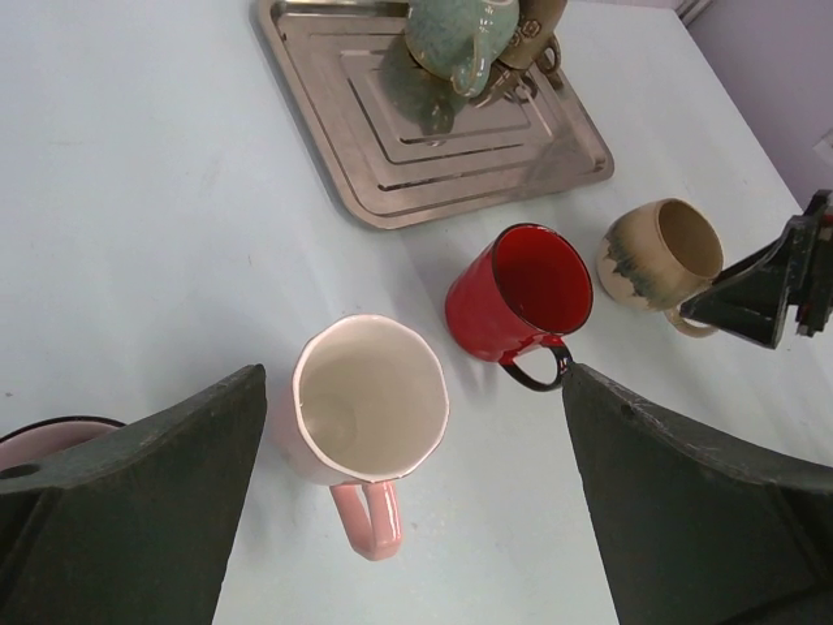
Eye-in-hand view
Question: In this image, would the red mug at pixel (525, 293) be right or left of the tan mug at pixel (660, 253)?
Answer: Left.

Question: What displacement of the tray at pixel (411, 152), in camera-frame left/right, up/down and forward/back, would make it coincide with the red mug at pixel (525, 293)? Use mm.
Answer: 97 mm right, 132 mm down, 38 mm back.

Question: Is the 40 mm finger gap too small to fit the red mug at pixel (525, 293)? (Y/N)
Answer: Y.

